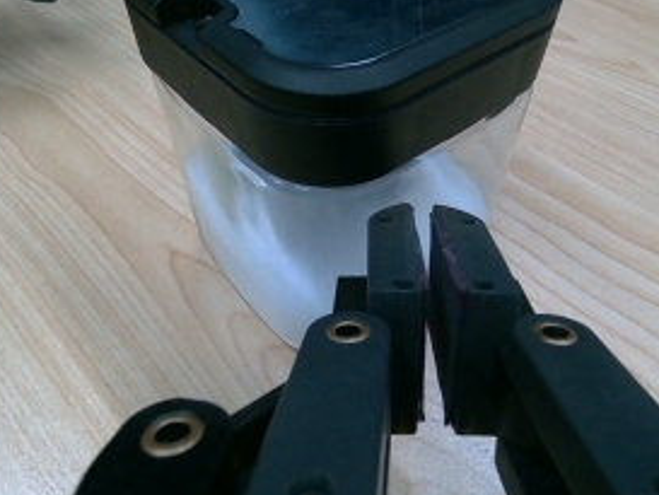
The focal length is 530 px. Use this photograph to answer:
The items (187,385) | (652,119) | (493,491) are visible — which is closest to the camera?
(493,491)

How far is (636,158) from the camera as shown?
196mm

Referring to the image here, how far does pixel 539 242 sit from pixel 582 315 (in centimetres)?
2.9

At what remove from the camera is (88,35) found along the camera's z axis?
0.25 metres

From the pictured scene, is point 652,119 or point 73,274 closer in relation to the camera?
point 73,274

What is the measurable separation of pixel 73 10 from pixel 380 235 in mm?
253

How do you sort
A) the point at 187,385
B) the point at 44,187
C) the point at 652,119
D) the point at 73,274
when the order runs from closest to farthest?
the point at 187,385, the point at 73,274, the point at 44,187, the point at 652,119

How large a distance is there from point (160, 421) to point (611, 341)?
130 millimetres

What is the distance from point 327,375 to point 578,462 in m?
0.03

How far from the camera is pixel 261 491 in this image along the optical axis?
49mm

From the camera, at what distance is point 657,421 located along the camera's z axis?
52 millimetres

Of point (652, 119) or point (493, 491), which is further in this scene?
point (652, 119)

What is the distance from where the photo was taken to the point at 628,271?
0.16m

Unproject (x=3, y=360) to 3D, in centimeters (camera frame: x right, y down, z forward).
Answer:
(-8.4, 2.9, 14.5)

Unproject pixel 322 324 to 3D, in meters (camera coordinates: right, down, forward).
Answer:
(-0.001, 0.011, 0.074)

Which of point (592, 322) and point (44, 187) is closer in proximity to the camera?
point (592, 322)

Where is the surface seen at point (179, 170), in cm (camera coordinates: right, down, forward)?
(-5.3, -2.8, 19.2)

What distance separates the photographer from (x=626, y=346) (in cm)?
14.3

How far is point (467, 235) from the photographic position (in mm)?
90

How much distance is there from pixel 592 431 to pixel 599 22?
0.929 feet

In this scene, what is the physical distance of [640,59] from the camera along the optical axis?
243mm

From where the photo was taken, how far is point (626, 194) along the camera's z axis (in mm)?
183

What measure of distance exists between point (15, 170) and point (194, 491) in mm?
179
